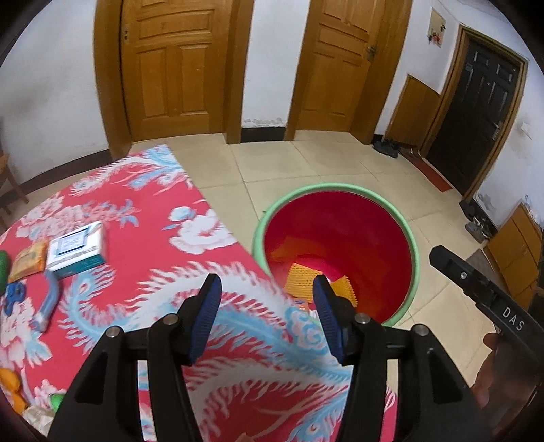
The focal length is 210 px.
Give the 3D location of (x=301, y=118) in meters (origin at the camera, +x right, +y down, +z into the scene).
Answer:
(0.284, -0.950, 1.679)

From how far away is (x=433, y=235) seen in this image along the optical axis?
1.103 metres

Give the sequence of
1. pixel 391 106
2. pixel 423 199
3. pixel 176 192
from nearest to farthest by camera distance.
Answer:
pixel 176 192
pixel 423 199
pixel 391 106

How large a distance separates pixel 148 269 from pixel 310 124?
1.918 metres

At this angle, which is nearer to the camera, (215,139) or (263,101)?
(263,101)

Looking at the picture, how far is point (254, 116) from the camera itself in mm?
1340

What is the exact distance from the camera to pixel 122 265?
0.175 metres

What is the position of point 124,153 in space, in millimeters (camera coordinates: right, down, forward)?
(-1081, -534, 1228)

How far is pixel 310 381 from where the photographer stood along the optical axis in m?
0.130

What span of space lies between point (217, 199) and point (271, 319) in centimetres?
95.6

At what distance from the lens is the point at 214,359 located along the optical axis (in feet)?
0.444

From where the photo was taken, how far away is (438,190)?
1546 mm

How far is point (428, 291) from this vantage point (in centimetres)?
81.1

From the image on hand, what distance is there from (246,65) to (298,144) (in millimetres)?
751

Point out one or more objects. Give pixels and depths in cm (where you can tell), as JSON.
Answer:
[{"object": "orange packet", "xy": [29, 258]}, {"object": "red bin", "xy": [340, 238], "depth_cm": 40.6}, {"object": "red patterned tablecloth", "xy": [143, 258], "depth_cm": 18.4}]

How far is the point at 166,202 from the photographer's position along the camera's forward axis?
0.240 metres

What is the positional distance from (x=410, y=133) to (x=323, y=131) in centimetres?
108.8

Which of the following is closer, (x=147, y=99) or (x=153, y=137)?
(x=147, y=99)
